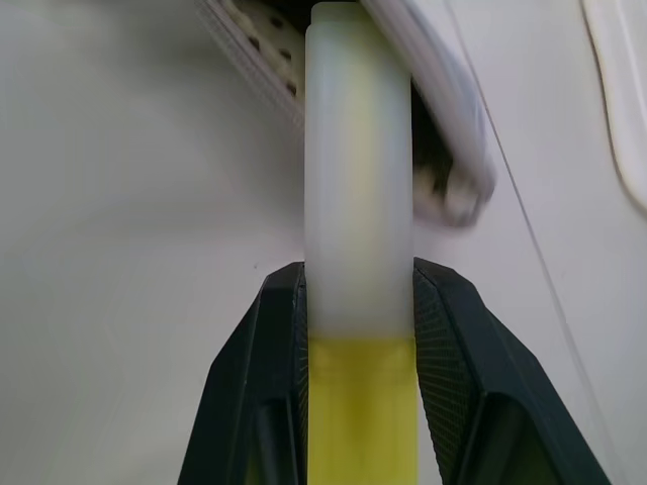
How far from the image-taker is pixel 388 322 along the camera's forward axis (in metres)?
0.09

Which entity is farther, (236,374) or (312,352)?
(312,352)

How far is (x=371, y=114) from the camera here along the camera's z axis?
8.7 centimetres

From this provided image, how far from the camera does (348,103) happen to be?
0.09 metres

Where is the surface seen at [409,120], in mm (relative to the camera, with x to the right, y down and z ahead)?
(21, -29, 94)

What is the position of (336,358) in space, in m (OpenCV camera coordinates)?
(0.004, 0.025, 0.086)

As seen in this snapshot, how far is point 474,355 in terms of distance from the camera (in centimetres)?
6.1

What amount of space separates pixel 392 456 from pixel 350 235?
0.05 m

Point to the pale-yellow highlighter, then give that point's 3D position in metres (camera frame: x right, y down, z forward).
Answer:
[358, 202], at (0.009, -0.009, 0.086)

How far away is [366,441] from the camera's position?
8.8 cm

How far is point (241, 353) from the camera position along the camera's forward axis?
0.215 feet

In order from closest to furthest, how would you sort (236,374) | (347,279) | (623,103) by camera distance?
(236,374)
(347,279)
(623,103)

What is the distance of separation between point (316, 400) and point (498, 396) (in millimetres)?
42

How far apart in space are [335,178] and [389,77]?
26 millimetres

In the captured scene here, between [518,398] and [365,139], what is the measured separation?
0.187ft

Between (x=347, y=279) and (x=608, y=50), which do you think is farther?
(x=608, y=50)

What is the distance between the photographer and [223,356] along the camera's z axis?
0.215 feet

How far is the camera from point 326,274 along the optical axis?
87mm
